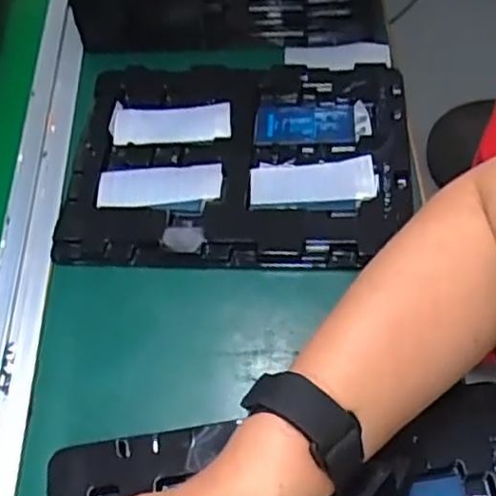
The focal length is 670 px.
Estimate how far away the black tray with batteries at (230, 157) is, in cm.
55.9
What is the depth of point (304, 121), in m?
0.577
